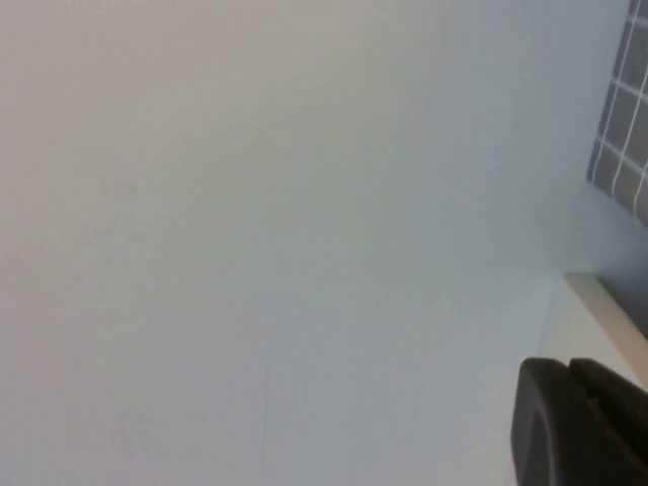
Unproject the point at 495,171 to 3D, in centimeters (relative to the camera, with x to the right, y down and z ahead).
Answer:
(15.5, -7.0, 54.1)

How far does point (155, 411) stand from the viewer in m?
0.602

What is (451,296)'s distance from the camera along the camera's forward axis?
586 millimetres

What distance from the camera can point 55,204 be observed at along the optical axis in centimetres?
50.7

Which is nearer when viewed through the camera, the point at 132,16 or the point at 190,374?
the point at 132,16

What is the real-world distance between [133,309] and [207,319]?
0.217 feet

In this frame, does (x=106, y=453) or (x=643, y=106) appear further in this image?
(x=106, y=453)

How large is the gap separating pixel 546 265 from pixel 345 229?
0.645ft

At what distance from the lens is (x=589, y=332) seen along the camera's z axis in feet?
1.725

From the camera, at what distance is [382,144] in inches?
20.41

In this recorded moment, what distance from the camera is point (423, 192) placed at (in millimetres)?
542

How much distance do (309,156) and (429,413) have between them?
305 mm

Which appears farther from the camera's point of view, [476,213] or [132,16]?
[476,213]

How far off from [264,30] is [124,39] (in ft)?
0.344

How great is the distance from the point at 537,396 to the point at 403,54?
434 millimetres

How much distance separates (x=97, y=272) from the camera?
53.6cm

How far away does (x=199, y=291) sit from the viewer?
0.554m

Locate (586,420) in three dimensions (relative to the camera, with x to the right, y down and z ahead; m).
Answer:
(0.038, 0.024, 0.087)

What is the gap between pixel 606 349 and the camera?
0.495 metres

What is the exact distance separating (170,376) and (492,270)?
323 mm

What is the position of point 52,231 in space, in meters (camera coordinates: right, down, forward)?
(-0.224, -0.017, 0.516)
